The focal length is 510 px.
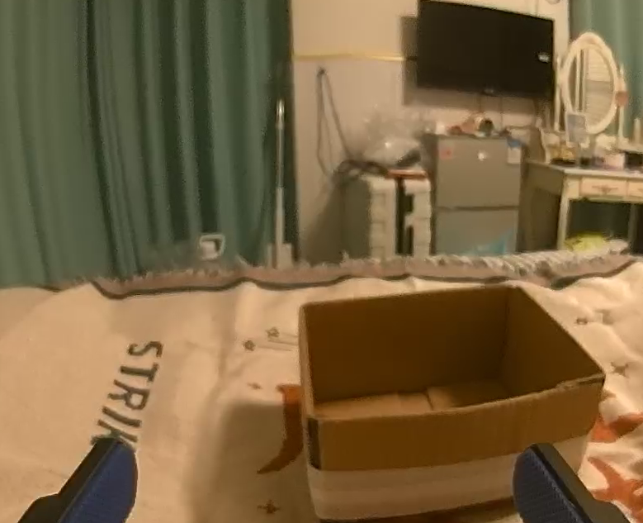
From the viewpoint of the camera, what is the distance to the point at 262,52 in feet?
7.063

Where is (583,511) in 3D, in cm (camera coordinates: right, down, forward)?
(4.9, 4.6, 7.8)

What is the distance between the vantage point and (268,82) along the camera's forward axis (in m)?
2.207

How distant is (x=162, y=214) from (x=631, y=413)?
83.91 inches

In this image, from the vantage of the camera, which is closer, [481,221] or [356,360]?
[356,360]

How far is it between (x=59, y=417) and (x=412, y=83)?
212.5cm

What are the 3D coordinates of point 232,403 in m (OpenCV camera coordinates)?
(-0.088, 0.139, 0.485)

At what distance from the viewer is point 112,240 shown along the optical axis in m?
2.191

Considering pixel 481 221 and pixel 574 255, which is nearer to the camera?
pixel 574 255

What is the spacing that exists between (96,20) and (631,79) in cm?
260.9

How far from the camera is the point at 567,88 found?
2200mm

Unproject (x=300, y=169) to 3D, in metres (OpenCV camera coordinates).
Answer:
(-0.096, -0.412, 2.267)

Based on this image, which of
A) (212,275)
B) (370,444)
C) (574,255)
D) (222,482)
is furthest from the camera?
(574,255)

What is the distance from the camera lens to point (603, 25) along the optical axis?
2132 millimetres

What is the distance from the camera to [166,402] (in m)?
0.488

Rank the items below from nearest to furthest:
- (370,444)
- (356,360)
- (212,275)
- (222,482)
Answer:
(370,444) < (222,482) < (356,360) < (212,275)

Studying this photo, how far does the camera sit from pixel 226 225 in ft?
7.583

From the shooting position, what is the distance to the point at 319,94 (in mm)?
2186

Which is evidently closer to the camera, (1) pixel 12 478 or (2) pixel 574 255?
(1) pixel 12 478

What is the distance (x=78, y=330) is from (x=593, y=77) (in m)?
2.544

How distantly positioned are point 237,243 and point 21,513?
2123 mm

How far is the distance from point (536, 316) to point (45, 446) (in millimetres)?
441

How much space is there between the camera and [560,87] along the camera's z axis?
7.200 feet
